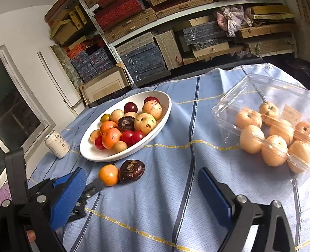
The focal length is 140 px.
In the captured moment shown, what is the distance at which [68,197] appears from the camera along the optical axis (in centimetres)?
7.2

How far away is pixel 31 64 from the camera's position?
996mm

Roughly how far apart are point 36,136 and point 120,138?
137.4 centimetres

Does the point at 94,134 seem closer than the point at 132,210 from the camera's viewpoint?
No

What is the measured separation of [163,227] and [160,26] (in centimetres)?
146.3

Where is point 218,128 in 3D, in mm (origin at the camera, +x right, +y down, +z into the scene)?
(116, 4, 240)

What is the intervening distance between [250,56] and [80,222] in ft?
4.918

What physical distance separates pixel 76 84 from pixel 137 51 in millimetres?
875

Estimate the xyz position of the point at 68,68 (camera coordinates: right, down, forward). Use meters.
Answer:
(-1.041, -0.724, 1.424)

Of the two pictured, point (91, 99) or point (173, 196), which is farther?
point (91, 99)

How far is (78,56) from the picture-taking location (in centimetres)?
139.9

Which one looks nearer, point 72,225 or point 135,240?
point 135,240

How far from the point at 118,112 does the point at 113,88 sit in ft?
3.766

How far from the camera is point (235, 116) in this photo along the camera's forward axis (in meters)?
0.210

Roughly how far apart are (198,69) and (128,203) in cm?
131.2

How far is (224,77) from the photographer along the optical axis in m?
0.364

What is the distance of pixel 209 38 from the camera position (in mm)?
1020

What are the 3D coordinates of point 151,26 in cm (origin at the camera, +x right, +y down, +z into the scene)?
(-1.3, -88.2, 104.5)

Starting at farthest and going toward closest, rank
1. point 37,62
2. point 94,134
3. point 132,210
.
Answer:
point 37,62 → point 94,134 → point 132,210

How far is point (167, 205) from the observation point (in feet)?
0.560

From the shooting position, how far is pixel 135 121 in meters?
0.290

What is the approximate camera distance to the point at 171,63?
4.196 feet

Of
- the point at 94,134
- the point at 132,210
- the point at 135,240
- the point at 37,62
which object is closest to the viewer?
the point at 135,240
